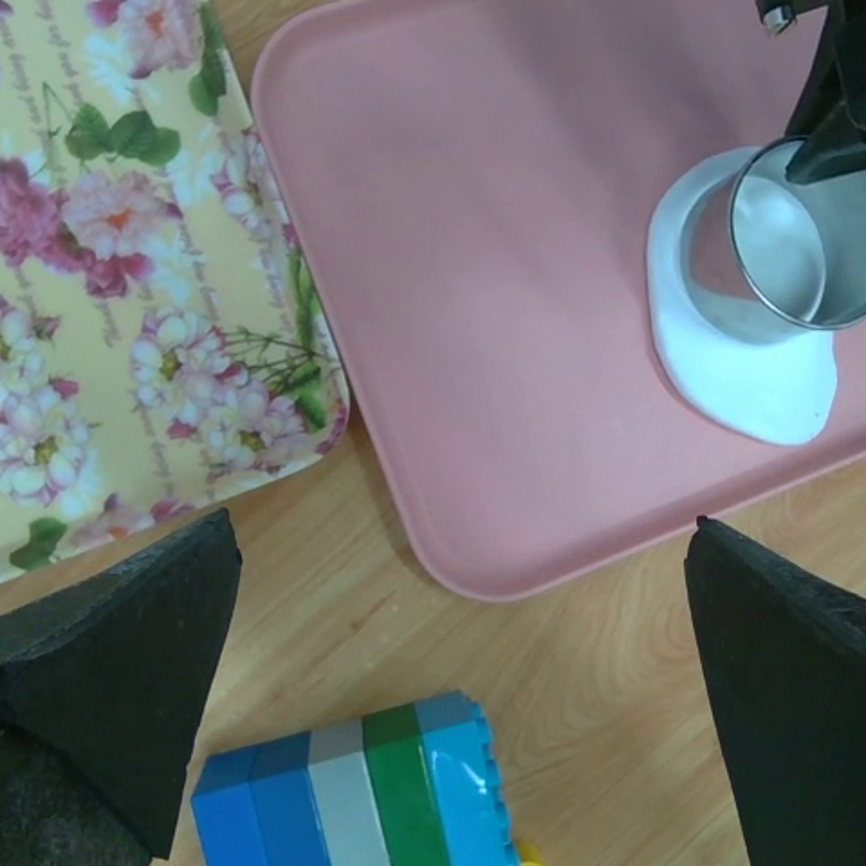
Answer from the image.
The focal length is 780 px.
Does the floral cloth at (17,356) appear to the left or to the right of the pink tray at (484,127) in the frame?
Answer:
left
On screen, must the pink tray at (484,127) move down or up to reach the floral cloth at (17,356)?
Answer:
down
